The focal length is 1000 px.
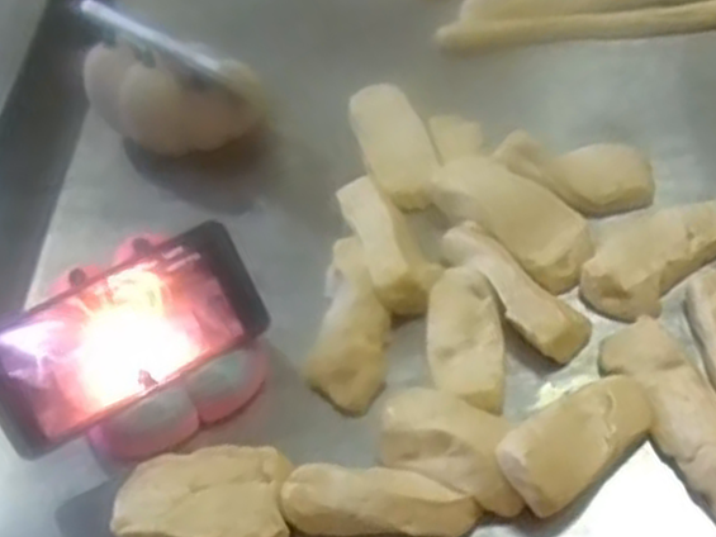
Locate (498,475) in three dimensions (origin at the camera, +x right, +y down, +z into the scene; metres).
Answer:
(0.076, 0.112, 0.534)

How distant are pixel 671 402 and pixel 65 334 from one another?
350mm

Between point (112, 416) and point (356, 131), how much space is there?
0.295 metres

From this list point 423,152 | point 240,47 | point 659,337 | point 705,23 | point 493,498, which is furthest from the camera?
point 240,47

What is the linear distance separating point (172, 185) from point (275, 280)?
0.132m

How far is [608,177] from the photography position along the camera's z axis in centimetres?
69.2

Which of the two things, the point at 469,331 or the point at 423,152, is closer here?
the point at 469,331

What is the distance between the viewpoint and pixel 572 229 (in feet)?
2.181

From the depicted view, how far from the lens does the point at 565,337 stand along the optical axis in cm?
60.6

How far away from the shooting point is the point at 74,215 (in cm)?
76.1

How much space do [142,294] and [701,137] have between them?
0.432 metres

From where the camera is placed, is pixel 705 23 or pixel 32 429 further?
pixel 705 23

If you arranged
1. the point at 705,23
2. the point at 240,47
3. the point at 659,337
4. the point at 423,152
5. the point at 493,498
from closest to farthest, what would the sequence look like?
the point at 493,498
the point at 659,337
the point at 423,152
the point at 705,23
the point at 240,47

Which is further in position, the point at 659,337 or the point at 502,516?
the point at 659,337

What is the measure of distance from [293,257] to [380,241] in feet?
0.280

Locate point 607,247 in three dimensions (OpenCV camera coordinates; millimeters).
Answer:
(163, -14, 646)

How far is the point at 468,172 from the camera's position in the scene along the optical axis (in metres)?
0.696

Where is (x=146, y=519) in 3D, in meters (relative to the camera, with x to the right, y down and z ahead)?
(-0.116, 0.139, 0.552)

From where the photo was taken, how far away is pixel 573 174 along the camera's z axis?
0.694 m

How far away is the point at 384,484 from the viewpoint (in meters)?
0.544

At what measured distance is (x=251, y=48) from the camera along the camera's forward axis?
920 millimetres

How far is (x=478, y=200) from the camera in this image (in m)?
0.681

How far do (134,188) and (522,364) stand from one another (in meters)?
0.339
